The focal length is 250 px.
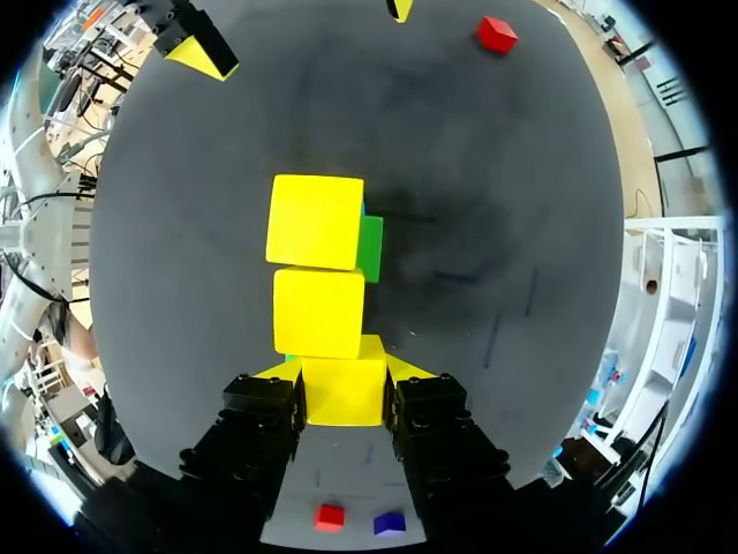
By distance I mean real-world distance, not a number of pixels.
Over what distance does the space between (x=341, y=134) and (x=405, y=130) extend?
4.7 cm

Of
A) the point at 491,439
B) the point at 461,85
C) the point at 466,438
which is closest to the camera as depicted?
the point at 466,438

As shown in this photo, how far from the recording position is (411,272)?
16.6cm

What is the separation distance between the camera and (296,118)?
15.8 centimetres

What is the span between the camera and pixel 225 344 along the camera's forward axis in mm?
175

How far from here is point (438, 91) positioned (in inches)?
5.98

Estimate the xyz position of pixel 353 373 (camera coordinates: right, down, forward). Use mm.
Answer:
(0, 38, 84)

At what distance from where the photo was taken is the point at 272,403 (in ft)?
0.20

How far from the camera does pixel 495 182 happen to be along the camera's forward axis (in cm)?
15.7

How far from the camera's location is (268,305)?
17.1 cm

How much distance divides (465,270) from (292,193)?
0.446 feet

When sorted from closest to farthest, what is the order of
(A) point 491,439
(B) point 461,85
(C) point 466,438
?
(C) point 466,438 < (B) point 461,85 < (A) point 491,439

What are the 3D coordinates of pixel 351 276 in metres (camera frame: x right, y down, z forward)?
(-0.001, 0.002, 0.079)

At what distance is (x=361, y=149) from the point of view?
0.522 ft

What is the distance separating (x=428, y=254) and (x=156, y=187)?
0.25 m

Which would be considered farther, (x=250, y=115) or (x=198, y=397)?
(x=198, y=397)

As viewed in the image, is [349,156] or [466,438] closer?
[466,438]

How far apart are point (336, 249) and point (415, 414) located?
57mm

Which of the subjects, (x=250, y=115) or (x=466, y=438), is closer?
(x=466, y=438)

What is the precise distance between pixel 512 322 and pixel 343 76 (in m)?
0.24

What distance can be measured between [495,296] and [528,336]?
0.06 meters

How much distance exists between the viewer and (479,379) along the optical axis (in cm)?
17.1

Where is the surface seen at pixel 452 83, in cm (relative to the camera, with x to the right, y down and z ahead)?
(8.4, -15.8, 15.0)
